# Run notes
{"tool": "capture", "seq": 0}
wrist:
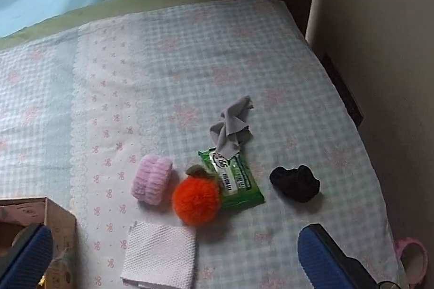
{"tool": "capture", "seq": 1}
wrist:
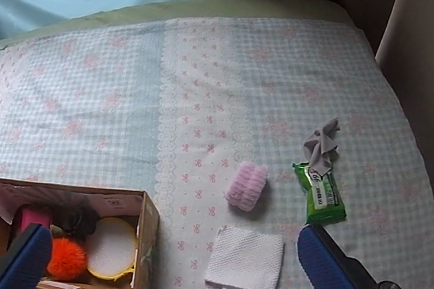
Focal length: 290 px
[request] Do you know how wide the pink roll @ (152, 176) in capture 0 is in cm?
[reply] about 5.4 cm
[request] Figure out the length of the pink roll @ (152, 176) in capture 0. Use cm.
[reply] about 8.0 cm
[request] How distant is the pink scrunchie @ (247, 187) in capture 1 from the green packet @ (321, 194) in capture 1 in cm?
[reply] about 12.5 cm
